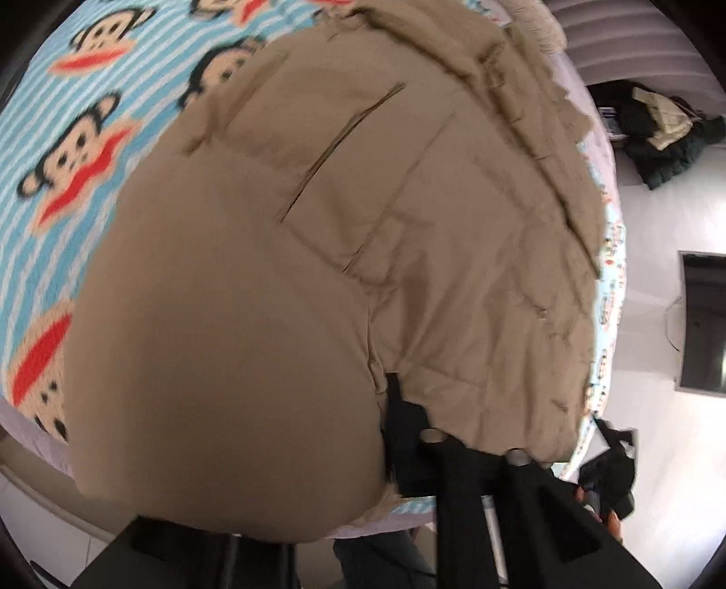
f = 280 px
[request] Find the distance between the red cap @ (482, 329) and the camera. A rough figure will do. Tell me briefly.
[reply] I can't tell, because I don't see any red cap.
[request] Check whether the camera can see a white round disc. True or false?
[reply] False
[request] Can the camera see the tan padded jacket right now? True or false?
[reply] True
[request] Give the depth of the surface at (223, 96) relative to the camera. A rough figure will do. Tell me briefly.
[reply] Estimated at 84mm.
